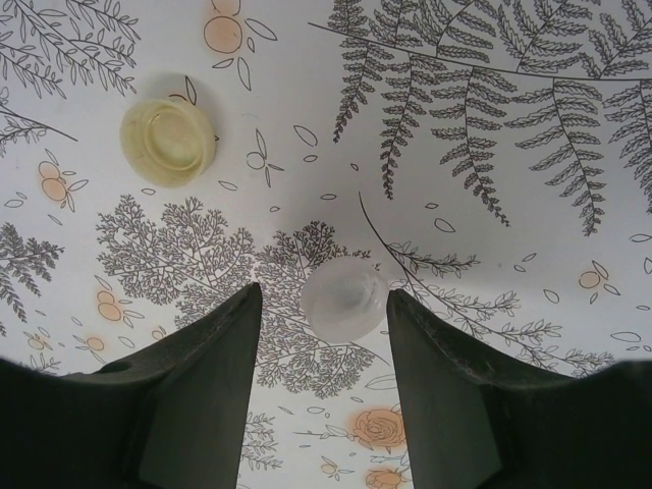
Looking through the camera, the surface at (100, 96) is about 14.3 cm away.
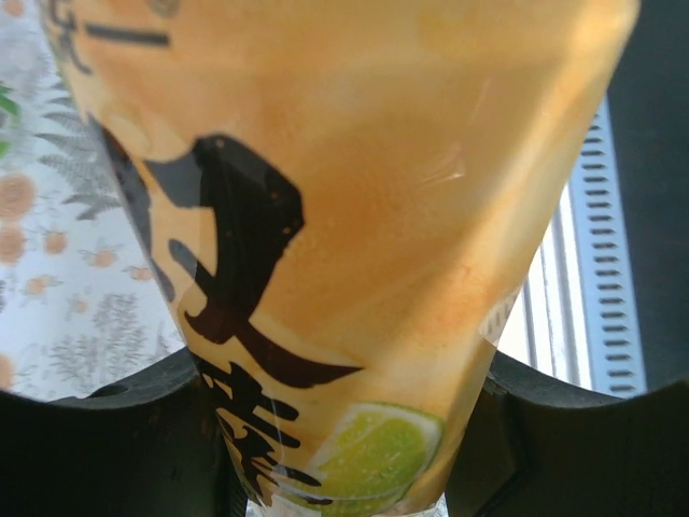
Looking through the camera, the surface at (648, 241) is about 33.7 cm away.
